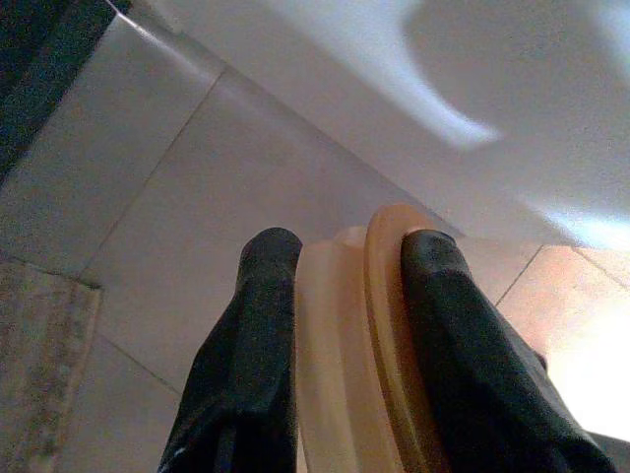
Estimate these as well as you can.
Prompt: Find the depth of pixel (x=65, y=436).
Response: The camera is 27.3 inches from pixel (x=65, y=436).

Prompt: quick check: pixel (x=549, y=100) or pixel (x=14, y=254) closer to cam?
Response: Pixel (x=549, y=100) is nearer.

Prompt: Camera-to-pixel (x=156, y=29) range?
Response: 26.1 inches.

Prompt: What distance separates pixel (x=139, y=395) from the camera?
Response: Close to 27.2 inches.

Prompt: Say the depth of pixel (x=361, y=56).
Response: Approximately 12.3 inches.

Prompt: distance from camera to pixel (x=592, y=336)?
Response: Close to 25.8 inches.

